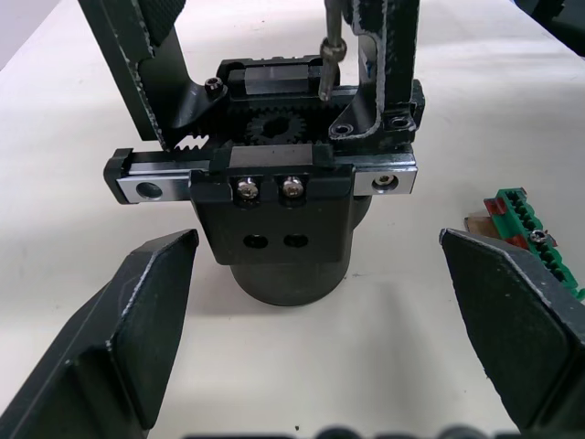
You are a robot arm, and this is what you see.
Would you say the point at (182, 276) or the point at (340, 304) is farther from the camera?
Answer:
The point at (340, 304)
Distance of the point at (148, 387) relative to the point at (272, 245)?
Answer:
Roughly 4.0 cm
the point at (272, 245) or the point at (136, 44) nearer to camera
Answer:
The point at (136, 44)
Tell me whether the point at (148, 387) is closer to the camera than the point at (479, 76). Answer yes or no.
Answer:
Yes
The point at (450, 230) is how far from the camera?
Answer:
Roughly 9.6 cm
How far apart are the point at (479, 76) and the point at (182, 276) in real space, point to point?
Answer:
Roughly 20.1 cm
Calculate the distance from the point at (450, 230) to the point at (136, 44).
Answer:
Roughly 8.5 cm
